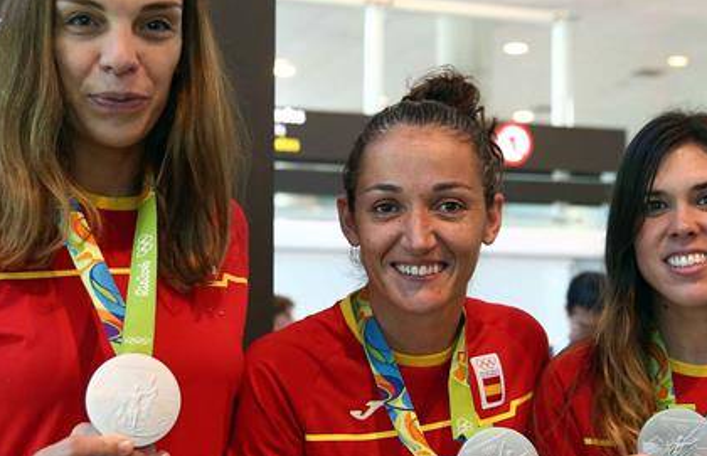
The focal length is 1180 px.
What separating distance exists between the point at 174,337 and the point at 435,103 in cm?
64

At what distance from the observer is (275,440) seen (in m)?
2.03

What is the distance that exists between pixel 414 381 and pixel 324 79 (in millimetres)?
13346

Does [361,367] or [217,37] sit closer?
[361,367]

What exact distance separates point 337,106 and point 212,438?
15.0 metres

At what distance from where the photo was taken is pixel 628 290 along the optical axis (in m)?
2.31

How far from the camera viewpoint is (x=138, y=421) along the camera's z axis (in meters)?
1.62

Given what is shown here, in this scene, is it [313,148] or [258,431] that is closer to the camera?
[258,431]

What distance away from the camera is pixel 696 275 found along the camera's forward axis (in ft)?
7.05

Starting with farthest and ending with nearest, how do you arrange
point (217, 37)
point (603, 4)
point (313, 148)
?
point (603, 4) > point (313, 148) > point (217, 37)

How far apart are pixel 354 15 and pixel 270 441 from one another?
10.6 meters

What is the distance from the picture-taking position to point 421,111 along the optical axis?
213 cm

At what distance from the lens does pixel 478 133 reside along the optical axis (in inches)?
85.1

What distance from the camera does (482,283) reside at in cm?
1049

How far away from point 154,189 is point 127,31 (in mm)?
265

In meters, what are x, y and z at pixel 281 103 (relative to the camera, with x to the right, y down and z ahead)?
(-0.85, -1.49, 14.29)

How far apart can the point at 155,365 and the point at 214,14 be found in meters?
1.21

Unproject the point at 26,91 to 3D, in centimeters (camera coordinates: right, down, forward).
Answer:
(-50, -21, 185)

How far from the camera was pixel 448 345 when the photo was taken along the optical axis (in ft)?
7.02

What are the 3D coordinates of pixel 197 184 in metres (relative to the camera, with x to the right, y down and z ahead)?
(-0.26, -0.07, 2.01)

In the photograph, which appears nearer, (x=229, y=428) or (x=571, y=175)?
(x=229, y=428)

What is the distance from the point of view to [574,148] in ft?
29.5

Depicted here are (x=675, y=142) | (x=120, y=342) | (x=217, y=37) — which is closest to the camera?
(x=120, y=342)
